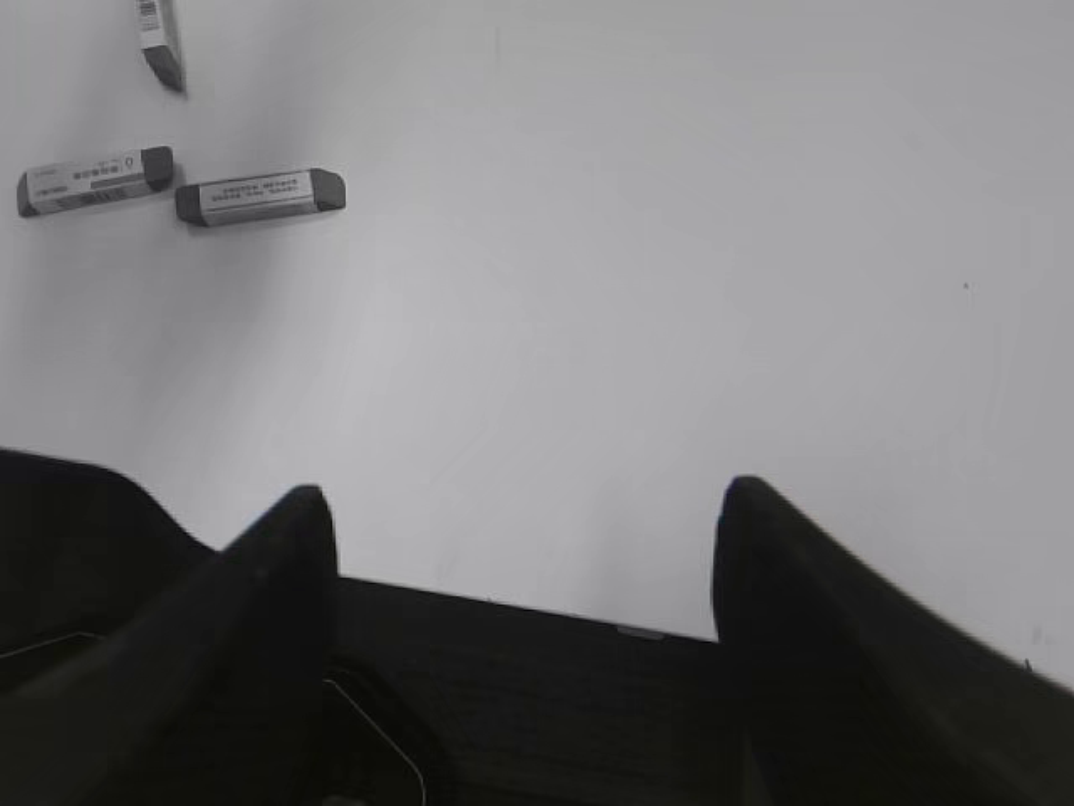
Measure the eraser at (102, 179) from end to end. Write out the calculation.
Real size ≈ 6.2 cm
Edge pixels: (17, 195), (174, 167)
Size in pixels = √((174 - 17)² + (195 - 167)²) = 159 px
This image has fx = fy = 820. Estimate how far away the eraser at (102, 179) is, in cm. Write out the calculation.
Distance from the camera = focal length · real size / size in pixels = 820 · 6.2 / 159 = 32.0 cm
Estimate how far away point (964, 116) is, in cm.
36.7
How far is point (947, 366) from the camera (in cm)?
33.3
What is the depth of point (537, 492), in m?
0.311
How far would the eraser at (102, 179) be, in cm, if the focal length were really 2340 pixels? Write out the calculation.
Distance from the camera = focal length · real size / size in pixels = 2340 · 6.2 / 159 = 91.2 cm
